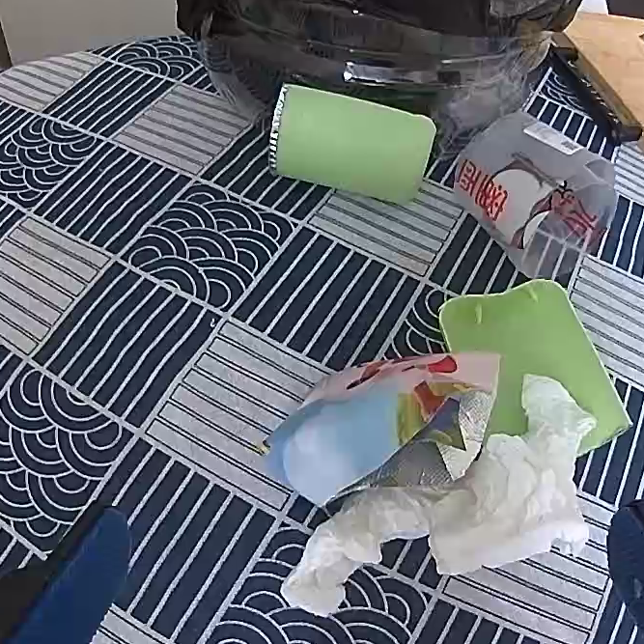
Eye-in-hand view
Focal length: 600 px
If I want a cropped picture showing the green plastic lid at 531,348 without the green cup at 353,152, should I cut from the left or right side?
Left.
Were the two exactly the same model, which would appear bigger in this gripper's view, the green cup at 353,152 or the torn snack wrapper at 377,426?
The torn snack wrapper.
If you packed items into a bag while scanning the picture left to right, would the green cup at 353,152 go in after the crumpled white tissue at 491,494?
No.
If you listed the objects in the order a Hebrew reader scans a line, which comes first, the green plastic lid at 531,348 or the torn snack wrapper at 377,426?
The green plastic lid.
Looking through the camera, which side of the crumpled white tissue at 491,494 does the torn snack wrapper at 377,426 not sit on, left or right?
Right.
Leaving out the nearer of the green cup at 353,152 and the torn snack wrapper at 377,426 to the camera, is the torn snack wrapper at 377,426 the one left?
No.
